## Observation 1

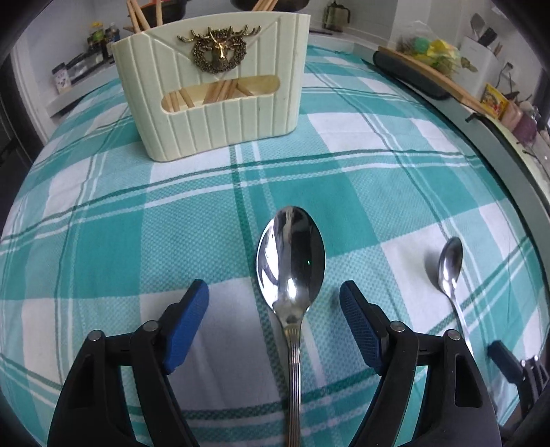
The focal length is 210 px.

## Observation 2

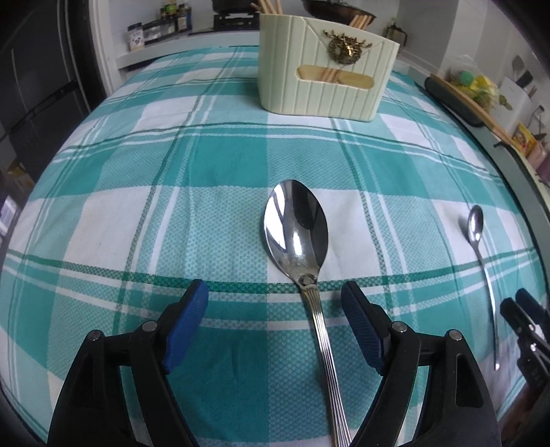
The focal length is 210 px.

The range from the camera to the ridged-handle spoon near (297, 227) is 13.0 centimeters.
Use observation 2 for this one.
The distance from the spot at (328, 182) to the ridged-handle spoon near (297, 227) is 5.9 centimeters.
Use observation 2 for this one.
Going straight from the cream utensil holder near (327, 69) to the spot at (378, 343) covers 23.9 centimeters.
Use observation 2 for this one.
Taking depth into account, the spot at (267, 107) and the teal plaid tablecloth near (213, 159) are 10.5 centimeters apart.
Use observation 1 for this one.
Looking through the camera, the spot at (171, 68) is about 10.3 centimeters away.
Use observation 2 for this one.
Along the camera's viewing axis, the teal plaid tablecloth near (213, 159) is 17.4 centimeters out.
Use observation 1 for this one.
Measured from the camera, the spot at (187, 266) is 12.2 centimeters away.
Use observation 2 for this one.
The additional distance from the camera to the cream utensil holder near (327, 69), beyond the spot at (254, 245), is 4.2 centimeters.
